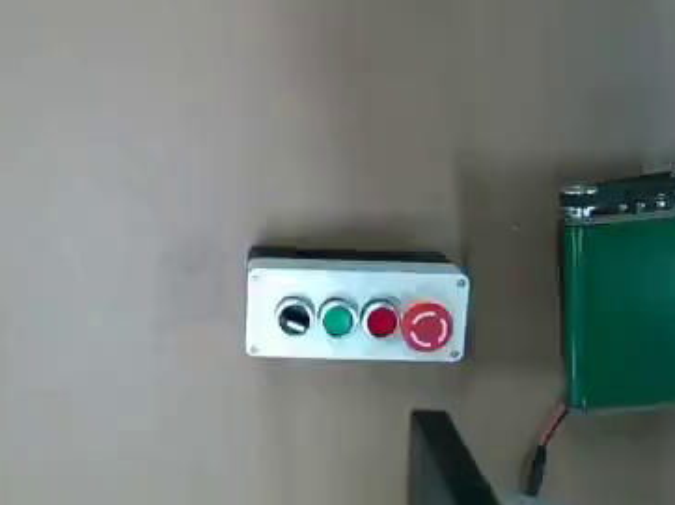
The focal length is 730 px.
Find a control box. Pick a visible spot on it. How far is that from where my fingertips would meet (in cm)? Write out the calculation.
Where the fingertips would meet: pixel (201, 421), depth ≈ 15.6 cm
Control box: pixel (358, 310), depth ≈ 55.3 cm
Ahead = object depth - fingertip depth = 55.3 - 15.6 = 39.7 cm
Right of the fingertips ≈ 9.9 cm
Down from the fingertips ≈ 4.3 cm
Straight-line distance = √(ahead² + right² + down²) = √(39.7² + 9.9² + 4.3²) = 41.1 cm
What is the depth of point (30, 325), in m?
0.626
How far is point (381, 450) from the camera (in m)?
0.647
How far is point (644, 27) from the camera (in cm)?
59.2
